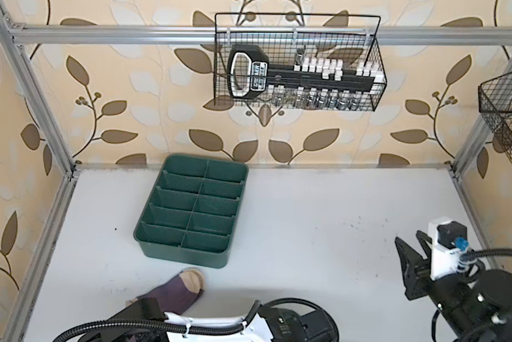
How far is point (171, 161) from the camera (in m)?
1.153
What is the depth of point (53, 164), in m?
1.208
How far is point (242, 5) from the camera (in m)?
0.898
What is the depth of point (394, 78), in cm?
102.4
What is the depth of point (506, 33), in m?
0.912
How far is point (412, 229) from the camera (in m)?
1.084
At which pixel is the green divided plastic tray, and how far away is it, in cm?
(190, 211), 103.8 cm
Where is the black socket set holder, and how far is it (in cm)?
(308, 81), 84.7 cm
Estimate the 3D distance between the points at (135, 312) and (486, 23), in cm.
97.1
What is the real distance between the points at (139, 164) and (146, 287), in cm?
42.1
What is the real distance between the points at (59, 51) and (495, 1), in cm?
99.6
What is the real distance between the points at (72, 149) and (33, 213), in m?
0.278
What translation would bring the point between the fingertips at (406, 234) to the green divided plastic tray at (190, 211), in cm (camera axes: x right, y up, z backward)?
-41.1, 3.7, -33.0
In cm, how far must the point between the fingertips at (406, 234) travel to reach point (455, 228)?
13.1
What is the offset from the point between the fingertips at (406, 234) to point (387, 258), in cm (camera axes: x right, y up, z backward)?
8.6, -8.0, -32.9
